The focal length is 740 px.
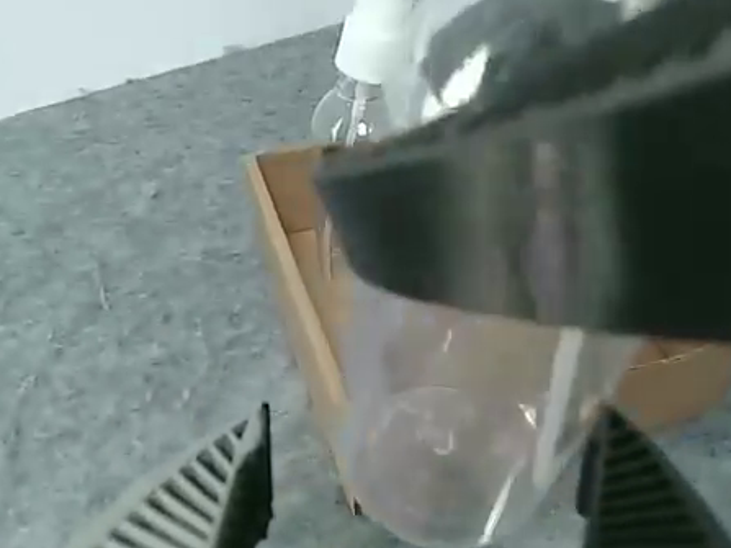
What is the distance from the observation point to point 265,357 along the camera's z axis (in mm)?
360

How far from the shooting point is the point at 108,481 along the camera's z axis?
31.3cm

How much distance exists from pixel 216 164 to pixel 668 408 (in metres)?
0.31

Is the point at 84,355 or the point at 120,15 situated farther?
the point at 120,15

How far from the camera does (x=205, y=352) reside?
1.193 feet

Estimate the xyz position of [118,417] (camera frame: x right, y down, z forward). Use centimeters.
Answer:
(-11.4, 6.6, 33.7)

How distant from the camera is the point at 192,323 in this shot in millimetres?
379

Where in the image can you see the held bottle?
(460, 471)

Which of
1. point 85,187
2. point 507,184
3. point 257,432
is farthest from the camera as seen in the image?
point 85,187

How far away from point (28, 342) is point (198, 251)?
3.99 inches

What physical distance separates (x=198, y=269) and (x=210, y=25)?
0.25m

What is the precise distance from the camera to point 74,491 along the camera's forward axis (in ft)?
1.02

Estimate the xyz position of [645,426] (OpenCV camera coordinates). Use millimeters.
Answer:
(119, 65, 316)

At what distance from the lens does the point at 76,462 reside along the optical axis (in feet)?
1.05

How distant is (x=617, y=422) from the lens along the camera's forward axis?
0.395ft

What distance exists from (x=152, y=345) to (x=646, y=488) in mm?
302

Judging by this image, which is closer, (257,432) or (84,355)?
(257,432)

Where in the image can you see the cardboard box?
[291,257]

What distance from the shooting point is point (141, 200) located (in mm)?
455
